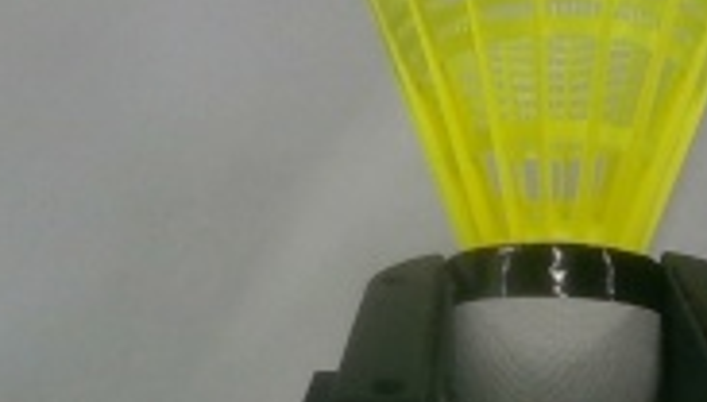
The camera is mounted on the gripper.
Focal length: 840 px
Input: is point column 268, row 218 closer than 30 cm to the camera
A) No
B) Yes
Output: B
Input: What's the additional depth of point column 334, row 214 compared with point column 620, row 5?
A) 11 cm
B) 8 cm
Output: A
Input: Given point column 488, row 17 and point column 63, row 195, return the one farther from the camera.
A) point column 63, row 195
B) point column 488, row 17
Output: A
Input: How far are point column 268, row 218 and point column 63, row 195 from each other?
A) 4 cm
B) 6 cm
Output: A
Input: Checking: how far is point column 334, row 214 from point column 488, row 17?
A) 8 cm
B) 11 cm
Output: B
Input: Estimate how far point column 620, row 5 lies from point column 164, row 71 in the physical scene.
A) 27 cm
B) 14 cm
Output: B
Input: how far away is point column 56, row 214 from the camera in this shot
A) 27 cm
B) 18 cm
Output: B
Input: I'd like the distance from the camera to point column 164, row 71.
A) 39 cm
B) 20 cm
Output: B
